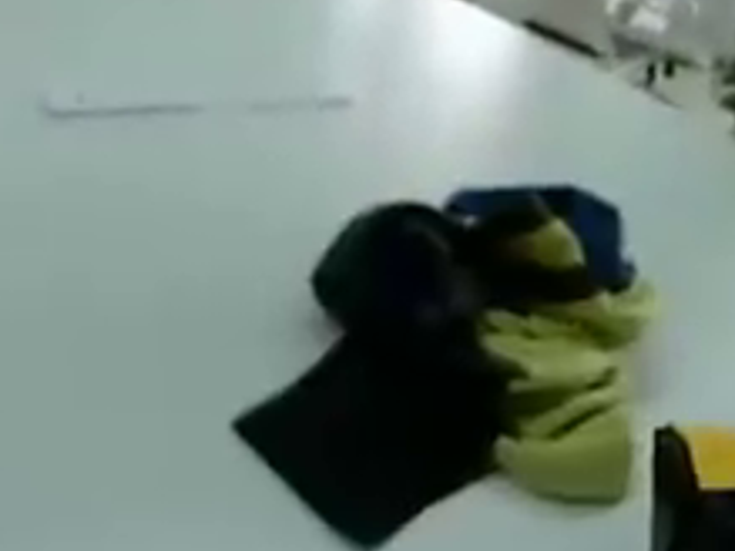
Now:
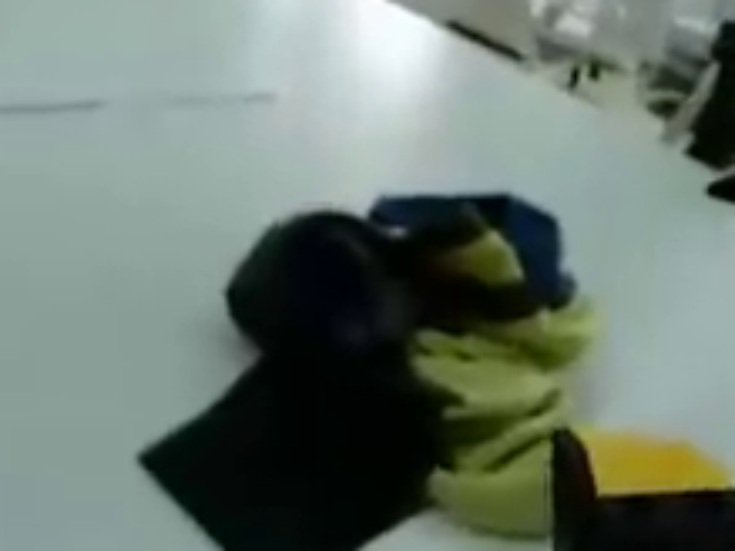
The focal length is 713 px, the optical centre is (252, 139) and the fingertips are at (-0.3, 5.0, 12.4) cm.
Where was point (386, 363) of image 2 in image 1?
[458, 340]
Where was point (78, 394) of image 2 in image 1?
[158, 377]
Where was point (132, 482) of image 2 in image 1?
[224, 445]
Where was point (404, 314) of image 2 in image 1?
[473, 296]
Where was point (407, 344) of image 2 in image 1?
[477, 323]
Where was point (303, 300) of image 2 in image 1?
[382, 285]
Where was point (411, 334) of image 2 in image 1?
[480, 314]
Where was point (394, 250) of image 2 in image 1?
[466, 237]
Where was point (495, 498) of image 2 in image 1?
[557, 464]
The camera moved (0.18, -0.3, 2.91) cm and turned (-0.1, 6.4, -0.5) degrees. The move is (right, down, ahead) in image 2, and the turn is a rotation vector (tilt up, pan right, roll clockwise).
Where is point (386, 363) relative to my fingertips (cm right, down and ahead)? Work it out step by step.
Same point in image 1: (458, 340)
Lens distortion: significant, but it mostly cancels in the depth
With the camera's turn undone = (458, 340) rotated by (0.1, -6.4, 0.5) degrees = (372, 335)
Shift in y = 335 - 363 = -28 px
Pixels from centre = 335 - 139 = 196 px
Depth = (focal length · move down - pixels from centre · move ahead) / shift = (713 · (-0.3) - 196 · 2.91) / (-28) = (-213.9 - 570.36) / (-28) = -784.26 / (-28) = 28.0 cm
Right of the camera ≈ 5.5 cm
Down from the camera ≈ 9.2 cm
From the fingertips = (right, down, depth) - fingertips = (5.5, 9.2, 28.0) - (-0.3, 5.0, 12.4) = (5.8, 4.2, 15.6) cm
Would closing now pinch that exact spot? no
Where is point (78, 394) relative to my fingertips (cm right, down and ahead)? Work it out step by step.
Same point in image 1: (158, 377)
Lens distortion: too large to triangulate
Depth by eye ≈ 29.2 cm
Right of the camera ≈ -7.6 cm
Down from the camera ≈ 11.2 cm
From the fingertips = (right, down, depth) - fingertips = (-7.6, 11.2, 29.2) - (-0.3, 5.0, 12.4) = (-7.3, 6.2, 16.8) cm
Would closing now pinch that exact spot? no
